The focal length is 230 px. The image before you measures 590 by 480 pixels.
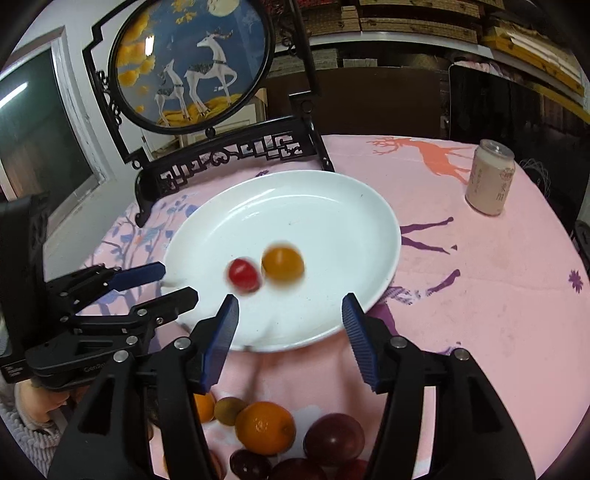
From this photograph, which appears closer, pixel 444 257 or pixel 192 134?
pixel 444 257

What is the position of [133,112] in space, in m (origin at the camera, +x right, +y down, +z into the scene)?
(-0.291, -0.236, 0.289)

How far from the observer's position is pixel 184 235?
268mm

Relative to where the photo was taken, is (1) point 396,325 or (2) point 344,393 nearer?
(2) point 344,393

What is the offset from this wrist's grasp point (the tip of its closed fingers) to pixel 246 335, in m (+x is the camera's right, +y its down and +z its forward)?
(-0.040, 0.043, 0.051)

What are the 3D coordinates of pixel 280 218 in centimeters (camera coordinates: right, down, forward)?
(-1.5, -2.9, 28.9)

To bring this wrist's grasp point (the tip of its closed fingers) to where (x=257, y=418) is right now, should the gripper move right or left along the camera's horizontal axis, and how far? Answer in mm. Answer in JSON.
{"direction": "left", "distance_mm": 23}

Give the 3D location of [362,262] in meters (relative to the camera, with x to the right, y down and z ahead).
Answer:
(0.067, 0.020, 0.211)

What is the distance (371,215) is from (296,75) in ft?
3.22

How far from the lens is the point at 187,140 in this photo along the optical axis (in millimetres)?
1222

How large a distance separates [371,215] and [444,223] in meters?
0.10

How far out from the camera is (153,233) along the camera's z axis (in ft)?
1.13

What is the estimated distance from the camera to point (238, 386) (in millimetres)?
154

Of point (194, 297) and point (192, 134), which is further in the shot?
point (192, 134)

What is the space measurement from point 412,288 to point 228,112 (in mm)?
377

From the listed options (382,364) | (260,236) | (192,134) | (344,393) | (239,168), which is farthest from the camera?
(192,134)

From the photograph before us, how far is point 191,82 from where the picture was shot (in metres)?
0.29

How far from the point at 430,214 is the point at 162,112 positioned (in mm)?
454

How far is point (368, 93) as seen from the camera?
0.80 meters

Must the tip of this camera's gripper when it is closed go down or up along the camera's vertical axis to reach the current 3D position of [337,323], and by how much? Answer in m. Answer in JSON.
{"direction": "down", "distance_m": 0.023}

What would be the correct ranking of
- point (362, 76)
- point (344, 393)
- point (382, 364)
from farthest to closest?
point (362, 76) > point (344, 393) > point (382, 364)

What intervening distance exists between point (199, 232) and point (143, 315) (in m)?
0.19

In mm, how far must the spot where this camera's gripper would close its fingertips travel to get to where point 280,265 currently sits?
71

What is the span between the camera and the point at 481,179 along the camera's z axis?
0.675 feet

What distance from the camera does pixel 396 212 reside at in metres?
0.26

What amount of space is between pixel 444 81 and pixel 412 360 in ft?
3.49

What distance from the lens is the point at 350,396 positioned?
135 millimetres
